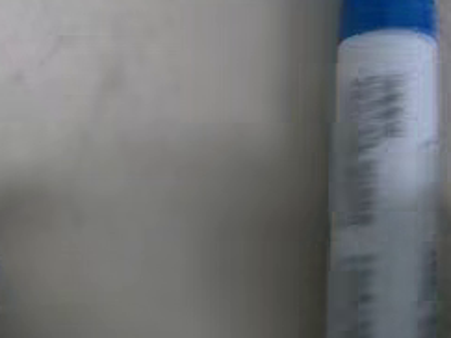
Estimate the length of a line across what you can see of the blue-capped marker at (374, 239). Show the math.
Actual span ≈ 1.4 cm
Endpoints: (329, 239), (437, 240)
Apparent span = √((437 - 329)² + (240 - 239)²) = 108 px
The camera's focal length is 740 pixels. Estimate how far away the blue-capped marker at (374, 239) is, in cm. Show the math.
Depth = focal length · actual span / apparent span = 740 · 1.4 / 108 = 9.6 cm
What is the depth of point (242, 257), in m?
0.10
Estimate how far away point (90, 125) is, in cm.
10.7
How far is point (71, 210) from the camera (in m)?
0.10
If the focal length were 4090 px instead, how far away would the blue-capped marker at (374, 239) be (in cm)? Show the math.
Depth = focal length · actual span / apparent span = 4090 · 1.4 / 108 = 53.0 cm
